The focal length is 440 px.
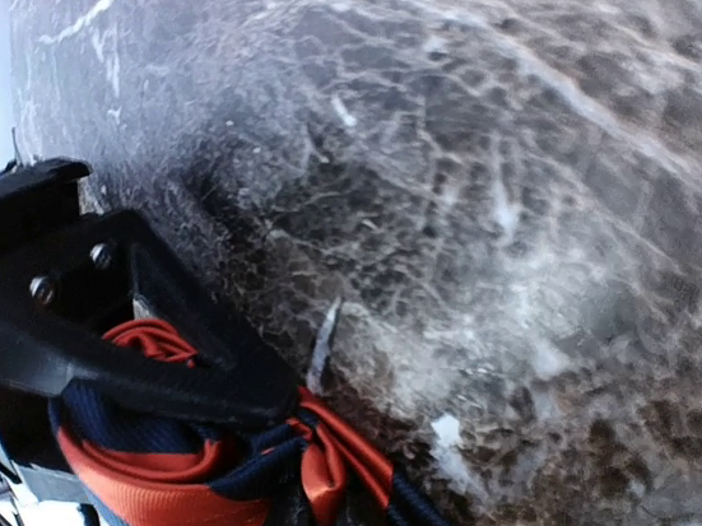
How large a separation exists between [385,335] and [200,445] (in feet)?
0.146

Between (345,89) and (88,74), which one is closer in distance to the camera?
(345,89)

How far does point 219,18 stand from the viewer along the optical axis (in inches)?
3.31

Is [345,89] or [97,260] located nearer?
[345,89]

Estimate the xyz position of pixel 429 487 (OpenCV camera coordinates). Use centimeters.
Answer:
(1.6, 4.5, 7.9)

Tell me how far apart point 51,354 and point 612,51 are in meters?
0.103

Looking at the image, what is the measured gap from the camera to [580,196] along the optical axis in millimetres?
47

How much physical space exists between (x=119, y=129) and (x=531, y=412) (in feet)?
0.523

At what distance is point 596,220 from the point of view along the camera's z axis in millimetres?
46

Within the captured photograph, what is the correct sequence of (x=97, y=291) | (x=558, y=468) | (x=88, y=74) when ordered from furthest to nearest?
(x=88, y=74) → (x=97, y=291) → (x=558, y=468)

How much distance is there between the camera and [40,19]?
0.227 meters

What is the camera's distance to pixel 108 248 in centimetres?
9.9

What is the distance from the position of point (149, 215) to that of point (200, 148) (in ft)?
0.164

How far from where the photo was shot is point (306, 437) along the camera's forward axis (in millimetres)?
85

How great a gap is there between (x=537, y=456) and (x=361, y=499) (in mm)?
37

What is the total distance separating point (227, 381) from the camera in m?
0.085

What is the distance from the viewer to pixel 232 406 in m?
0.081

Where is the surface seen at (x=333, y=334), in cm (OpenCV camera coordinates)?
(-0.4, 1.4, 8.7)

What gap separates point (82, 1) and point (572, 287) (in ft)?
0.724

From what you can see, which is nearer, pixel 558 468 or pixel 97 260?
pixel 558 468

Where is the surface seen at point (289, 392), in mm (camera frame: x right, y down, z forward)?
(-13, 28, 89)

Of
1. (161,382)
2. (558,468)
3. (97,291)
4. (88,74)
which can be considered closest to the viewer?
(558,468)

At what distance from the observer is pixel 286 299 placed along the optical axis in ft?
0.310
